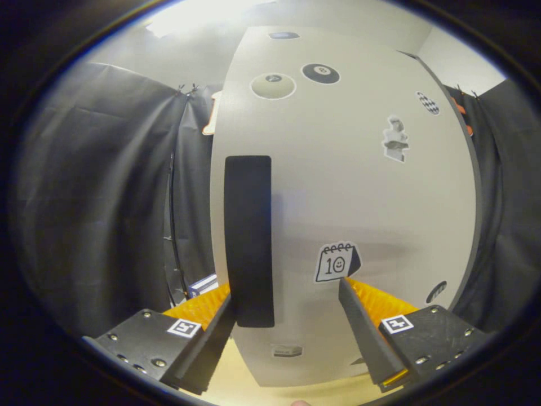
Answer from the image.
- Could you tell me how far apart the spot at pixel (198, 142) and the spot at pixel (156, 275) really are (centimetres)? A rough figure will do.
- about 78 cm
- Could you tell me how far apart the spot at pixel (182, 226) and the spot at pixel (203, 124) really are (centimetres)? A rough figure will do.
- about 60 cm
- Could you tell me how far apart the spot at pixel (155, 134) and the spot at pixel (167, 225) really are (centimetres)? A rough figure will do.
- about 54 cm
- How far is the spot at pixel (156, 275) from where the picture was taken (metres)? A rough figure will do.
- about 0.72 m
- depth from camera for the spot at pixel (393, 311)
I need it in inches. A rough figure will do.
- about 3 in
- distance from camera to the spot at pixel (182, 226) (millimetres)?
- about 781 mm
